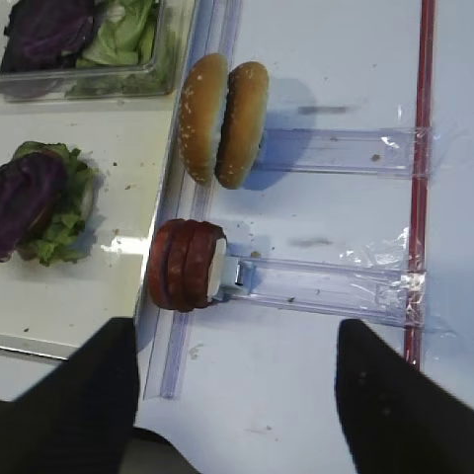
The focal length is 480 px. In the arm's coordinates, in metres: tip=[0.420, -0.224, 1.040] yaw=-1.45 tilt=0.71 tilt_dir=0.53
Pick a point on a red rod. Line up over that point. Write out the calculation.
Red rod: at (427, 30)
Going straight down, the gripper lands at: (345, 354)
Offset right in the picture ≈ 0.076 m
Offset up in the picture ≈ 0.252 m
Picture right, in the arm's axes = (cos(yaw), sin(yaw)) = (cos(-1.45), sin(-1.45)) = (0.121, -0.993)
Picture up, in the arm's axes = (-sin(yaw), cos(yaw)) = (0.993, 0.121)
Move = offset right * picture right + offset up * picture up = 0.076 * (0.121, -0.993) + 0.252 * (0.993, 0.121) = (0.259, -0.045) m
Target = tip + move = (0.420, -0.224) + (0.259, -0.045) = (0.679, -0.269) m
Length of the move = sqrt(0.259^2 + (-0.045)^2) = 0.263 m
Lined up before the move (within 0.02 m)? 0.263 >= 0.02, so no
